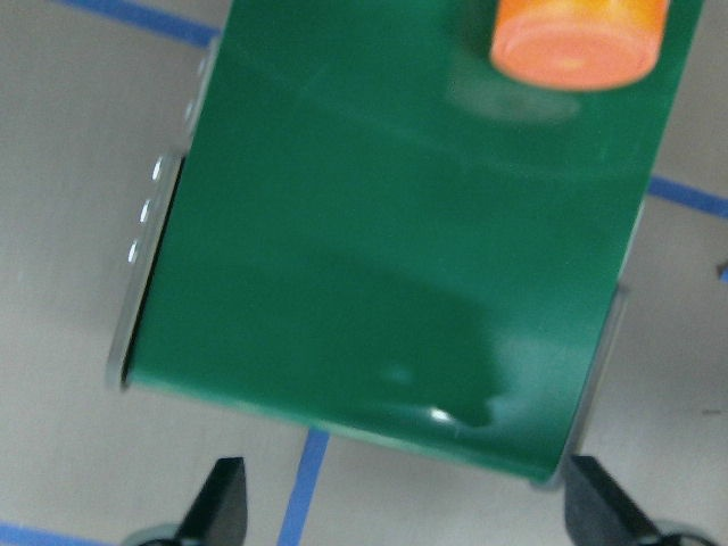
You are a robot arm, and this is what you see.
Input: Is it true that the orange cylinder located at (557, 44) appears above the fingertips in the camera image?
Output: yes
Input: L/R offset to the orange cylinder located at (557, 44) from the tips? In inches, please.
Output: right: 1.8
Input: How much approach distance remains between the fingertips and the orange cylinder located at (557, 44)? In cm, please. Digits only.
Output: 1.1
